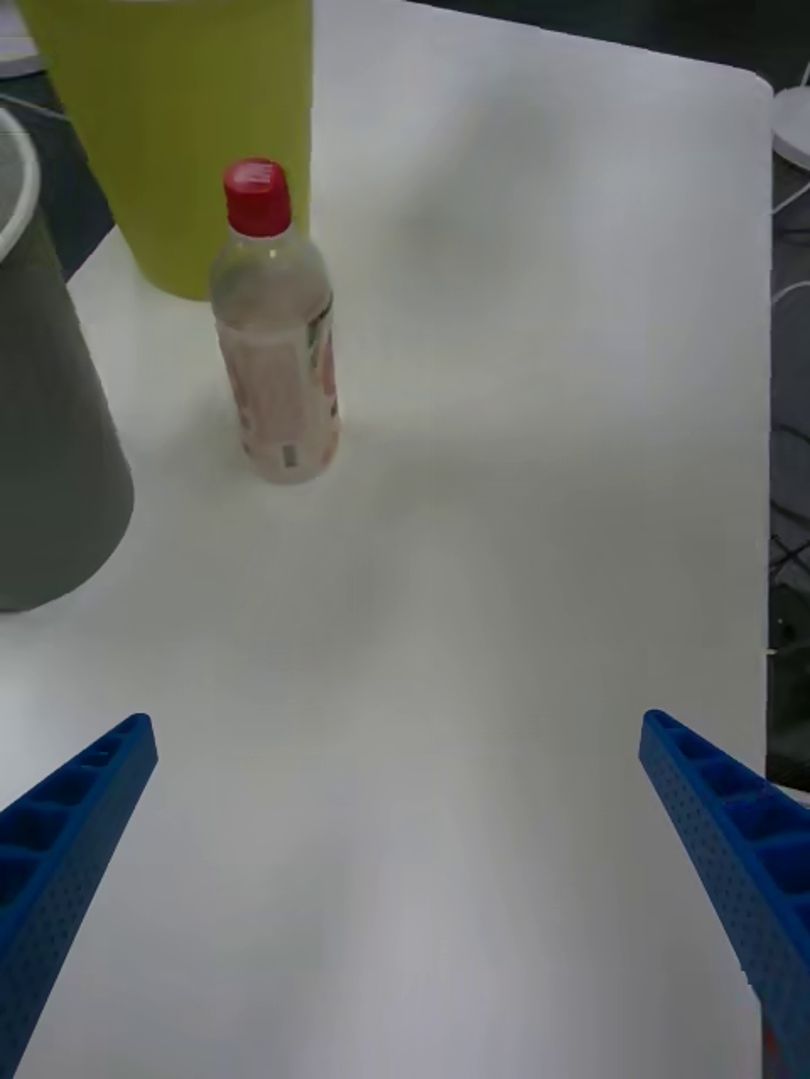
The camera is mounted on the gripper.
Input: In relation to the green bin seen at 184,134, is the gray bin seen at 43,454 right or left in the image?
Output: left
Input: Is the plastic bottle too wide to fit between gripper fingers opened all the way to 4.8 centimeters?
Output: yes
Input: Getting the gray bin seen at 43,454 to the plastic bottle means moving it which way on screen, right or left?
Output: right
Input: Within the camera frame, is the green bin seen at 184,134 situated up or down from the plastic bottle?
Output: up
Input: In screen terms, is the gray bin seen at 43,454 up or down from the green bin seen at 184,134?
Output: down
